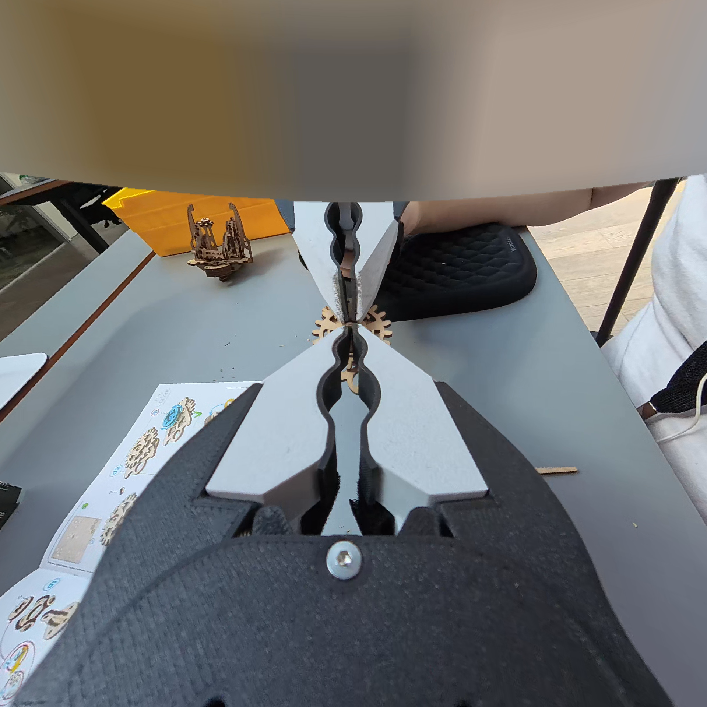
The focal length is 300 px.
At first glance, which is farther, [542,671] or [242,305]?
[242,305]

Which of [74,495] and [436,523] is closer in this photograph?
[436,523]

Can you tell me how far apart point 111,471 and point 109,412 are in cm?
7.6

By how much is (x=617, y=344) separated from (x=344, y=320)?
0.257 metres

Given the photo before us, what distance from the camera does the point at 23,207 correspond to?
3616 mm

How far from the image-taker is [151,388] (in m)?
0.301

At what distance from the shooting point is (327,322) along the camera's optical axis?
162 millimetres

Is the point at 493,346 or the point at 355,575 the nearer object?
the point at 355,575

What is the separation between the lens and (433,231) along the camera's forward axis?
31.8 cm

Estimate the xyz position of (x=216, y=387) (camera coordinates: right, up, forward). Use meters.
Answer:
(-0.129, -0.032, 0.279)

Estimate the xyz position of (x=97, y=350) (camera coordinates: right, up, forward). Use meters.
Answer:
(-0.322, 0.004, 0.374)

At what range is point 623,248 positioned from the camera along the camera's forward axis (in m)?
1.268

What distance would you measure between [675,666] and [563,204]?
349 mm

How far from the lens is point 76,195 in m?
1.928

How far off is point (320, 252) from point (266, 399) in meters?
0.100

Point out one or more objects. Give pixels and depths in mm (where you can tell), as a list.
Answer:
- built wooden model (218, 248)
- grey table (172, 336): 353 mm
- black cushion (459, 267): 276 mm
- light wooden gear assembly (325, 329)

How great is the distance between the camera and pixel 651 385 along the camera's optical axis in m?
0.209

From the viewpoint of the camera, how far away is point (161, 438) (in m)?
0.253
